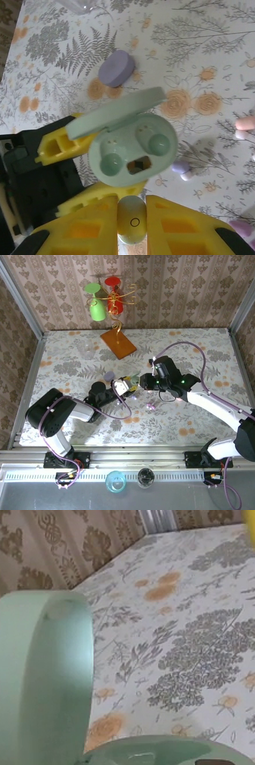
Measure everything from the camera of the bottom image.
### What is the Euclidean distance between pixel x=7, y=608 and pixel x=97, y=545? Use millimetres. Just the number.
680

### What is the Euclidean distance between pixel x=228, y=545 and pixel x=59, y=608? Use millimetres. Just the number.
560

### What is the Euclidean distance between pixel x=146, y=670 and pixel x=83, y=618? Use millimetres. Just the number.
307

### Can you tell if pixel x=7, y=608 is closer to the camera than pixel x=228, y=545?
Yes.

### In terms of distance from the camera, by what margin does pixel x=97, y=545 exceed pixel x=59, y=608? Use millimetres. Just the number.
650

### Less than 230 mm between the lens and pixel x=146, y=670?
No.

